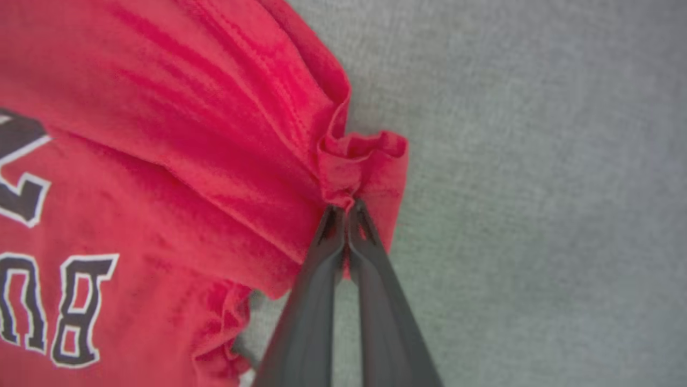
distance from the surface at (360, 16) to the surface at (575, 55) (metres): 0.089
the surface at (390, 83) depth value (metres): 0.102
the surface at (360, 16) camera distance (metres): 0.097
